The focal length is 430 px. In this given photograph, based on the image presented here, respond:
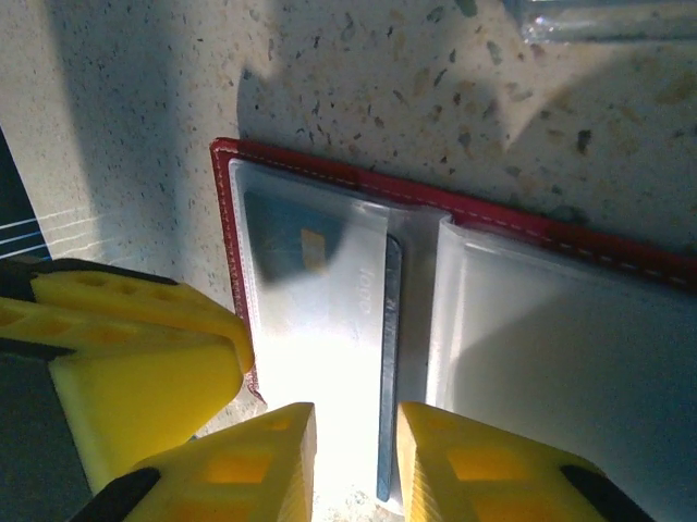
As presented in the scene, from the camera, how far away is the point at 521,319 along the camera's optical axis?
7.4cm

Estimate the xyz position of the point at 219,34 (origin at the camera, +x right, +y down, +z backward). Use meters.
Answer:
(-0.037, -0.065, -0.118)

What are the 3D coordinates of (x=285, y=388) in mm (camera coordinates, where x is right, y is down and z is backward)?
(-22, 42, -145)

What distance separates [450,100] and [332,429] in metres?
0.10

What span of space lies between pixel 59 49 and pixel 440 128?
234mm

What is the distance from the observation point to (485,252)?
0.239 ft

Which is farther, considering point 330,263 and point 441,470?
point 330,263

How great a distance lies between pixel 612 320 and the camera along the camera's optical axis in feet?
0.21

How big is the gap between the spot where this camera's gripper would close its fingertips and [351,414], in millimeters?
29

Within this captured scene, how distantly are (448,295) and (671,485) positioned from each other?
4.6 cm

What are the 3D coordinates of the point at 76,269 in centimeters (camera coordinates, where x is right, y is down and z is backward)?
(-8.4, 0.1, -13.1)

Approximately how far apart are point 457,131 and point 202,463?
0.07 metres

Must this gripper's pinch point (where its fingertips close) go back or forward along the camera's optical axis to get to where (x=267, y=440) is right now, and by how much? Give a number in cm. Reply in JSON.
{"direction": "back", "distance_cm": 2.1}

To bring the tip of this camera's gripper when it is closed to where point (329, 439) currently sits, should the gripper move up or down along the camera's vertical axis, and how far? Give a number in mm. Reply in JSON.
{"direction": "down", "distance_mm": 21}

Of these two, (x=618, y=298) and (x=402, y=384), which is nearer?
(x=618, y=298)

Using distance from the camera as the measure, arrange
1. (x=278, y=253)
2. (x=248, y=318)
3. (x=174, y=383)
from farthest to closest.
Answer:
(x=248, y=318), (x=278, y=253), (x=174, y=383)

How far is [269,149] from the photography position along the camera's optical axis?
118mm

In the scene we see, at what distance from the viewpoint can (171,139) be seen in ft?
0.54

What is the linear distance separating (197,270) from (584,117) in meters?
0.17

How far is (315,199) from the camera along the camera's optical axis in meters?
0.10

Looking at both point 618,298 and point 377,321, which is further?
point 377,321

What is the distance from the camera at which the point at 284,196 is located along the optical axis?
0.11 m

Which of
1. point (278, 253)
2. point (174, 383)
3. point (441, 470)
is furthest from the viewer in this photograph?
point (278, 253)

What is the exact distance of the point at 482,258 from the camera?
74mm

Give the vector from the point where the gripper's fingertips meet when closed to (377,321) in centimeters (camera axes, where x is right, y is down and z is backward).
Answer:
(0.5, -2.2, -0.5)

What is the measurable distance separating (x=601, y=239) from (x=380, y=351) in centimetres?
5.4

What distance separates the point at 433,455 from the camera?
67 millimetres
